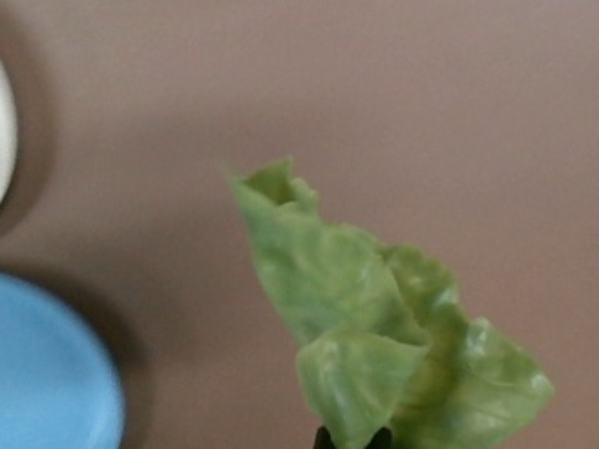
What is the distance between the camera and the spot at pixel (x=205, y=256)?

49.9 cm

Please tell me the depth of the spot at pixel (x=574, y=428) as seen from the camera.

52.5 cm

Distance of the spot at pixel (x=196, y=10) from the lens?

45.1 cm

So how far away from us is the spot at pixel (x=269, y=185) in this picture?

16.9 cm

